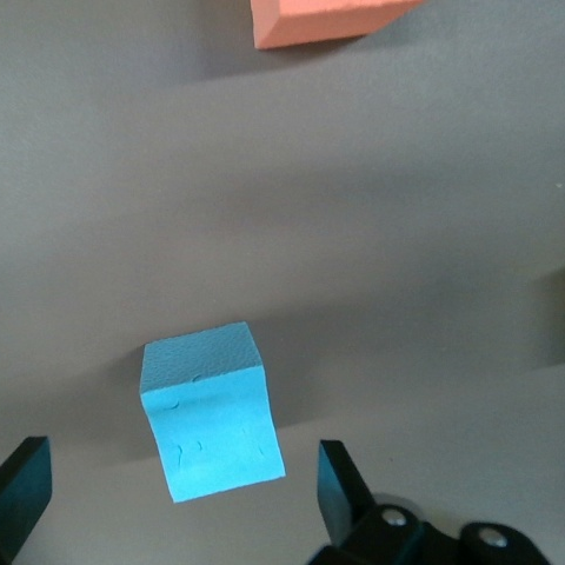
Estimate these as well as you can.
### In the wrist cam, what up/down offset separates the end effector's pointing axis from the sky-blue block at x=204, y=389?
Up: 0.007 meters

### how far ahead along the gripper direction is the sky-blue block at x=204, y=389
0.046 meters

